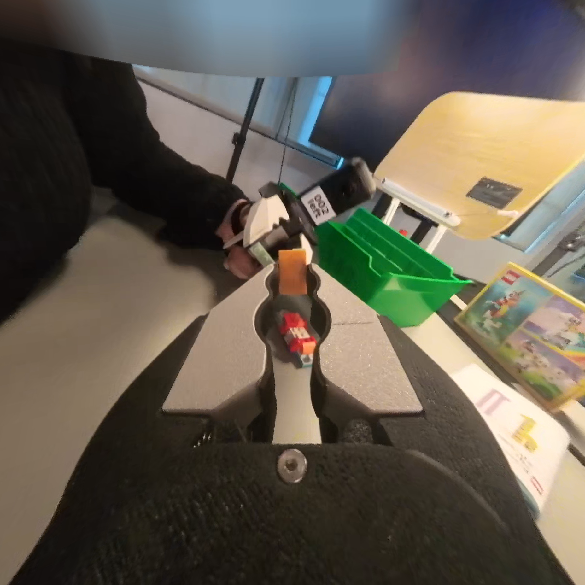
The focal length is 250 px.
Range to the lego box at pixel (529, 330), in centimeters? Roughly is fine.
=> around 40 centimeters
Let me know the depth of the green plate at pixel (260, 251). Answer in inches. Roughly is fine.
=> around 7 inches
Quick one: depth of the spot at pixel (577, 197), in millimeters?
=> around 3667 millimeters
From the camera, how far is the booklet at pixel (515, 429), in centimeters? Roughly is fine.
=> around 28 centimeters
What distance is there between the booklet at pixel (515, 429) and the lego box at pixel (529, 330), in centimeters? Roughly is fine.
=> around 20 centimeters
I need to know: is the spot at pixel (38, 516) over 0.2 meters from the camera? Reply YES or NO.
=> NO
